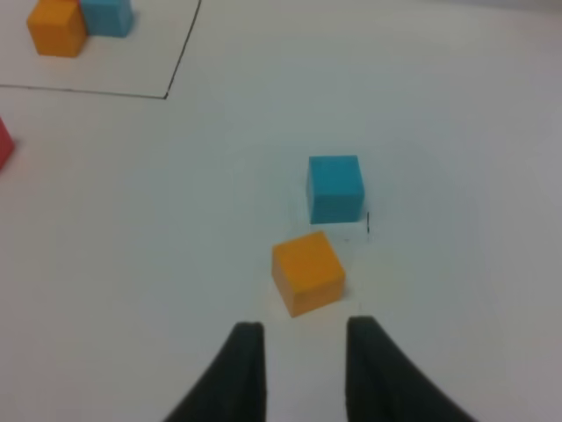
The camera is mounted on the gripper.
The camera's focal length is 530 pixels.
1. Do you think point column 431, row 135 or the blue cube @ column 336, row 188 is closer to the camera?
the blue cube @ column 336, row 188
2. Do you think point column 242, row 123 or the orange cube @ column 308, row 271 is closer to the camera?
the orange cube @ column 308, row 271
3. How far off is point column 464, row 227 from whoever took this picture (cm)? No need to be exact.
44 centimetres
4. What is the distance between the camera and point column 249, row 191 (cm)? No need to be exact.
46 centimetres
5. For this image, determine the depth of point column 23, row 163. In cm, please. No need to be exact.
49 centimetres
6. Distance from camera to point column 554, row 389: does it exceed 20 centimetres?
no
